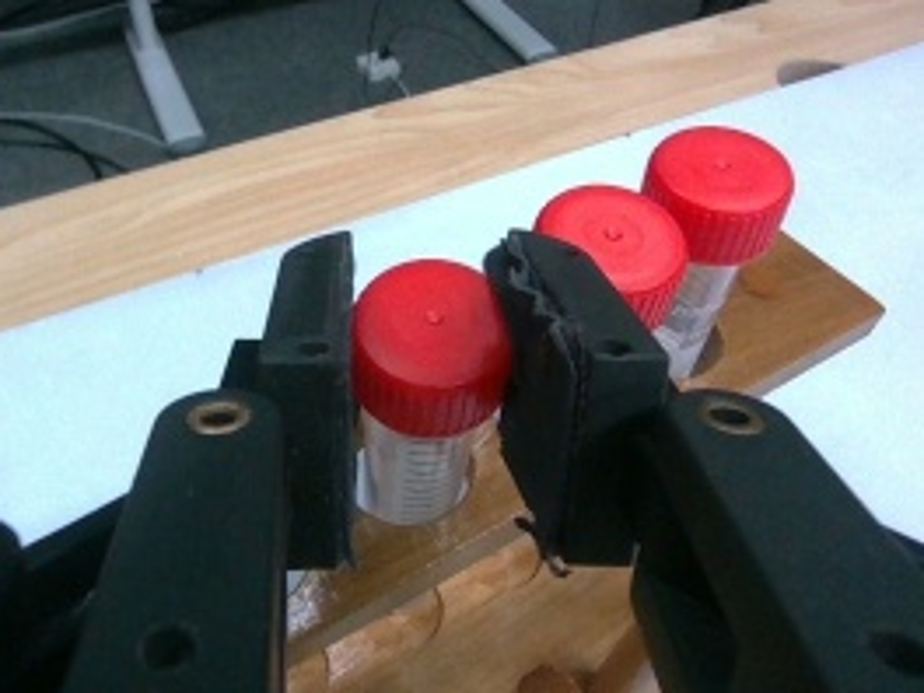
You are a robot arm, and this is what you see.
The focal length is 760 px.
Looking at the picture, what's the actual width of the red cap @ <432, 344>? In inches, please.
about 0.6 inches
